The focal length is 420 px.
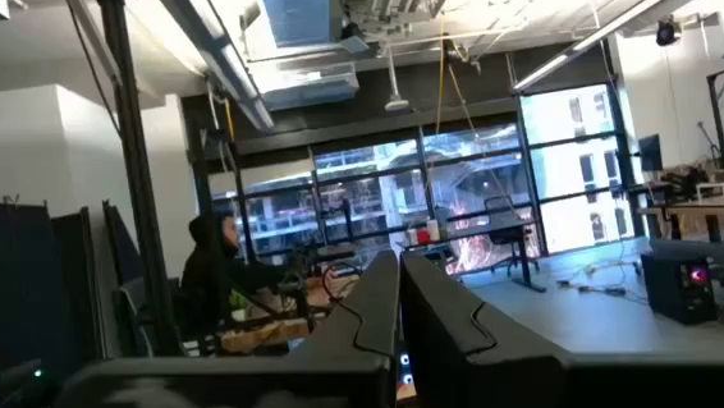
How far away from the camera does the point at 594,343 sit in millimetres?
2903

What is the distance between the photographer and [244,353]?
1.89 m

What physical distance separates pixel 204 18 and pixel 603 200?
15.359 ft

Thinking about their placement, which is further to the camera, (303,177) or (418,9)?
(303,177)

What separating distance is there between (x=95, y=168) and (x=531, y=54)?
490.7 cm

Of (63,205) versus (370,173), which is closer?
(63,205)

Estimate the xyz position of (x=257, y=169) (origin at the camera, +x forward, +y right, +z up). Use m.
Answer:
(4.879, -1.222, 0.406)

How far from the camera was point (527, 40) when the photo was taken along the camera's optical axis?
4.75 metres

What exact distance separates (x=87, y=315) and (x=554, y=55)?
5549mm

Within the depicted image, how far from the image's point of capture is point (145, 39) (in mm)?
3492

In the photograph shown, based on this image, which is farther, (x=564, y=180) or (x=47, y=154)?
(x=564, y=180)

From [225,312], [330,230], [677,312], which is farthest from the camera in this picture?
[330,230]

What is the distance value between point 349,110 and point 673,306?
3.63 m

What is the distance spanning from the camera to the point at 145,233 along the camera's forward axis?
84.8 centimetres

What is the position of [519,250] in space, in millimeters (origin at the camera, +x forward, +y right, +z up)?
(4804, 1836, -535)

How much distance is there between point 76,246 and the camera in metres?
3.48

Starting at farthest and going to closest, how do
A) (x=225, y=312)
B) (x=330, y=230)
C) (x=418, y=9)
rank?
(x=330, y=230) > (x=418, y=9) > (x=225, y=312)

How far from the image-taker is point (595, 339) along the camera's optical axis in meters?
2.94

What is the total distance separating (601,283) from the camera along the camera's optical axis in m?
3.96

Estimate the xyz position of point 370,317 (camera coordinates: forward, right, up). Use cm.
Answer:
(6.9, 0.1, -1.9)

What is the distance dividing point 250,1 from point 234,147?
1.90 metres

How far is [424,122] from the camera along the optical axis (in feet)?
16.21

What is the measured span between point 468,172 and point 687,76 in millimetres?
2622
